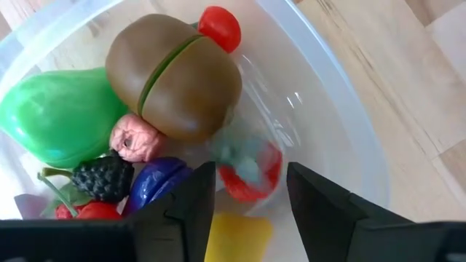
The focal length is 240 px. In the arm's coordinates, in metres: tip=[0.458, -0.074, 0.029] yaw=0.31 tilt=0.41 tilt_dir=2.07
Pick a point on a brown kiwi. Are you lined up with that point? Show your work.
Brown kiwi: pixel (175, 76)
Where the gripper would land: (256, 170)
Error right in the image ≈ -0.034 m
Error up in the image ≈ 0.042 m
Image right, in the arm's axes = (cos(yaw), sin(yaw)) = (cos(0.31), sin(0.31)) = (0.952, 0.305)
Image up, in the arm's axes = (-sin(yaw), cos(yaw)) = (-0.305, 0.952)
Move = error right × image right + error up × image up = -0.034 × (0.952, 0.305) + 0.042 × (-0.305, 0.952) = (-0.045, 0.030) m
New position = tip + move = (0.458, -0.074) + (-0.045, 0.030) = (0.413, -0.044) m
Distance to move = √((-0.045)² + 0.030²) = 0.054 m
Lined up (within 0.02 m)? 0.054 ≥ 0.02, so no
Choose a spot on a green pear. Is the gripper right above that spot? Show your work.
Green pear: pixel (54, 116)
Where the gripper would land: (256, 170)
Error right in the image ≈ -0.088 m
Error up in the image ≈ 0.026 m
Image right, in the arm's axes = (cos(yaw), sin(yaw)) = (cos(0.31), sin(0.31)) = (0.952, 0.305)
Image up, in the arm's axes = (-sin(yaw), cos(yaw)) = (-0.305, 0.952)
Move = error right × image right + error up × image up = -0.088 × (0.952, 0.305) + 0.026 × (-0.305, 0.952) = (-0.092, -0.002) m
New position = tip + move = (0.458, -0.074) + (-0.092, -0.002) = (0.366, -0.076) m
Distance to move = √((-0.092)² + (-0.002)²) = 0.092 m
Lined up (within 0.02 m)? 0.092 ≥ 0.02, so no
